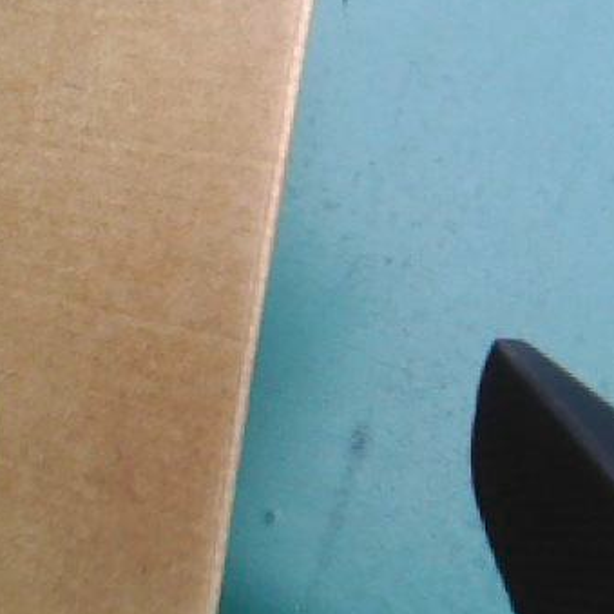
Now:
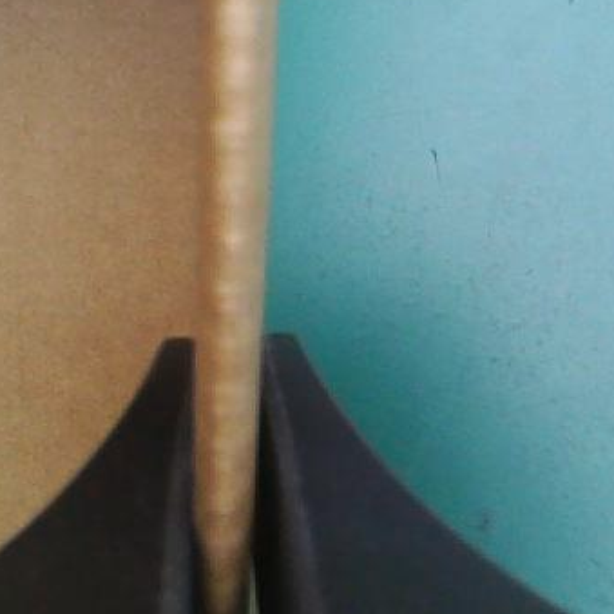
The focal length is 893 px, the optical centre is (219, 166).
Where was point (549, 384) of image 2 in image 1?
[447, 291]
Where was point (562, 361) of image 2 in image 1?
[464, 265]
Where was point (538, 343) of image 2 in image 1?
[441, 243]
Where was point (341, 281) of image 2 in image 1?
hidden
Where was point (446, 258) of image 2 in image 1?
[346, 134]
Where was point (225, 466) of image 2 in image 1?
moved
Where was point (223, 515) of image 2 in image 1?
moved
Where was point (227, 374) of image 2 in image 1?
moved
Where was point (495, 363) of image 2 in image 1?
[390, 263]
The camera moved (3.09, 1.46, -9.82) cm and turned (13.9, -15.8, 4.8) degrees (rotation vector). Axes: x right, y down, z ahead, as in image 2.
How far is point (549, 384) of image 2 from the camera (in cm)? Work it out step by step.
Same point in image 1: (447, 291)
Lens distortion: small
Without the rotation = (447, 291) rotated by (-13.9, 15.8, -4.8) degrees = (789, 522)
Disparity in x = 789 - 549 = 240 px
Pixels from centre = 789 - 219 = 570 px
Depth = (focal length * move right - pixels from centre * move ahead) / disparity = (893 * 3.09 - 570 * (-9.82)) / 240 = (2759.37 - (-5597.4)) / 240 = 8356.77 / 240 = 34.8 cm
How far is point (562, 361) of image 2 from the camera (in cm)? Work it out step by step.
Same point in image 1: (464, 265)
Lens distortion: small
Without the rotation = (464, 265) rotated by (-13.9, 15.8, -4.8) degrees = (805, 488)
Disparity in x = 805 - 562 = 243 px
Pixels from centre = 805 - 219 = 586 px
Depth = (focal length * move right - pixels from centre * move ahead) / disparity = (893 * 3.09 - 586 * (-9.82)) / 243 = (2759.37 - (-5754.52)) / 243 = 8513.89 / 243 = 35.0 cm
